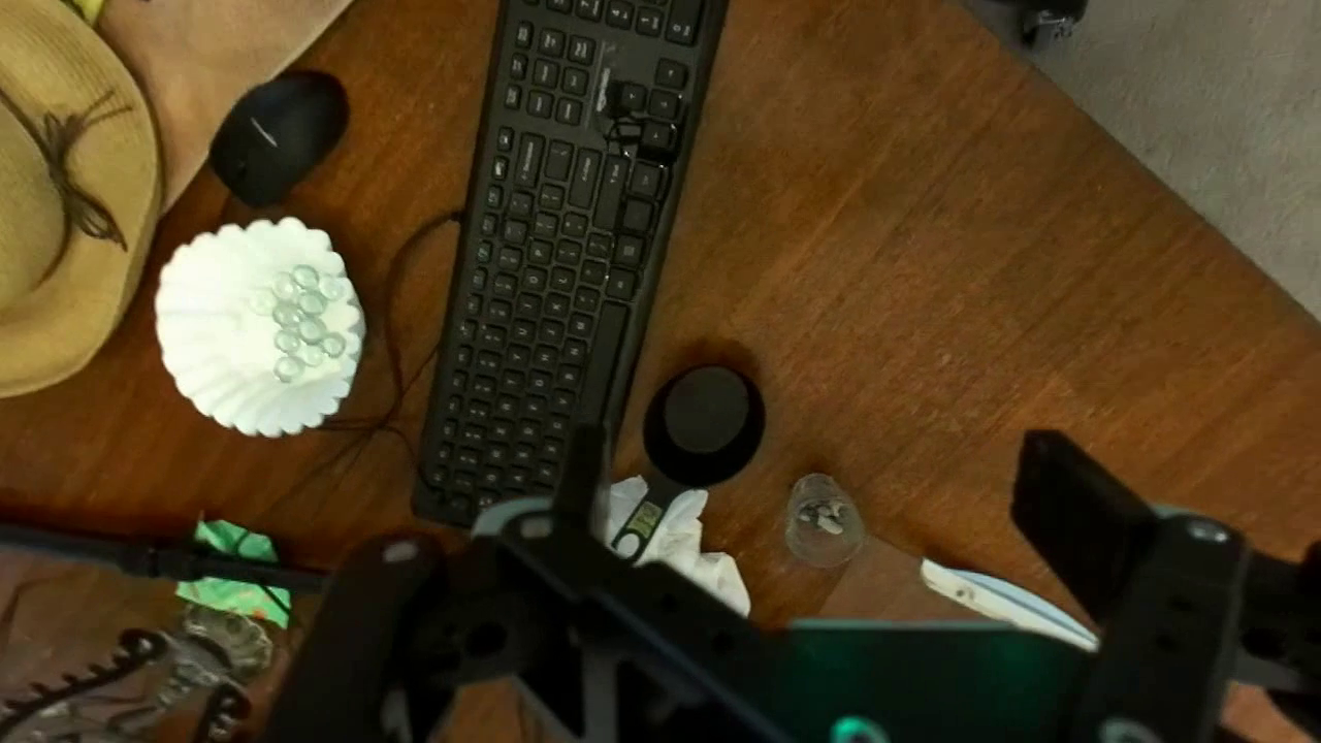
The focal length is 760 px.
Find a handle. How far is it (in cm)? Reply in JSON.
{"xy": [644, 522], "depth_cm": 53.4}
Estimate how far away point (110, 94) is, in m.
0.503
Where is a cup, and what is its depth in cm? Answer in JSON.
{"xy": [825, 521], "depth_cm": 52.3}
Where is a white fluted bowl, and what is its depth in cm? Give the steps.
Pixel: (232, 330)
Edge pixels: (246, 226), (276, 437)
Span in the image = √((276 - 246)² + (437 - 226)²) = 213 px
Real span ≈ 14.9 cm
Distance from the camera = focal length · real span / span in the image = 760 · 14.9 / 213 = 53.2 cm
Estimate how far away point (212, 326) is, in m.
0.542
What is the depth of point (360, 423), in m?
0.579
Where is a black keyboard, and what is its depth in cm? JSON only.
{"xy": [557, 248], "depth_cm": 50.8}
